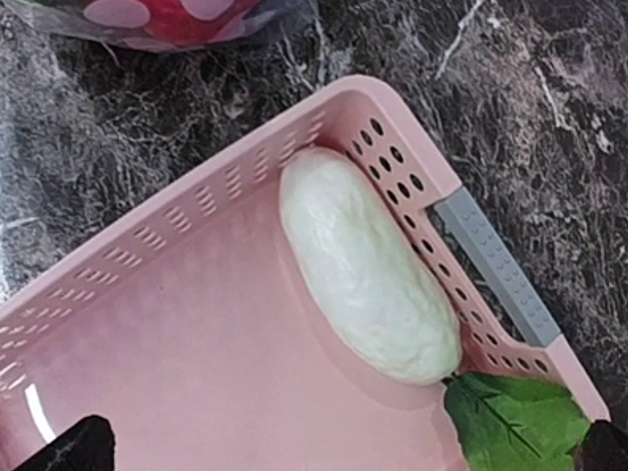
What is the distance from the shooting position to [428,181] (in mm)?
219

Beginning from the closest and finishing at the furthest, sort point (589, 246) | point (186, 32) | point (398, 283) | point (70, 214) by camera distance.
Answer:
point (186, 32)
point (398, 283)
point (70, 214)
point (589, 246)

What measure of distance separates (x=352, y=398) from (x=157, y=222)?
0.141 meters

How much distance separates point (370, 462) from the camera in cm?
28.0

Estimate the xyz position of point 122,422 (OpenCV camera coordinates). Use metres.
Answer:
(-0.101, 0.100, 0.266)

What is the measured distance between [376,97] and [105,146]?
154 millimetres

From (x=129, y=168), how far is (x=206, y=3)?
0.125m

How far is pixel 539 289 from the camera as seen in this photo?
308mm

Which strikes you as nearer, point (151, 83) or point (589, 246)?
point (151, 83)

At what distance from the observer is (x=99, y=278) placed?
0.765 feet

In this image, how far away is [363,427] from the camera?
282 mm

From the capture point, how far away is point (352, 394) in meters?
0.283

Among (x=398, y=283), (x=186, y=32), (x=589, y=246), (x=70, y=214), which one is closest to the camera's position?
(x=186, y=32)

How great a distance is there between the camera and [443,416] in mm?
288

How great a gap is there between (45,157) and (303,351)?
175mm

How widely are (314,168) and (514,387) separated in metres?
0.141

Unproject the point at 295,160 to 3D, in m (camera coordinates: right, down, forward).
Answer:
(-0.009, -0.035, 0.252)

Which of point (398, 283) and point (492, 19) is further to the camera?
point (492, 19)

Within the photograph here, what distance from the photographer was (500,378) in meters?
0.248

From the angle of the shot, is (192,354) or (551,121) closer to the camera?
(192,354)

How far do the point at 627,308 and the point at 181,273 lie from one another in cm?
27.9

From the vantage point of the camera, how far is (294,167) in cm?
25.1

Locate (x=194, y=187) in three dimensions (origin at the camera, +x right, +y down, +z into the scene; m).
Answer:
(-0.047, -0.018, 0.208)
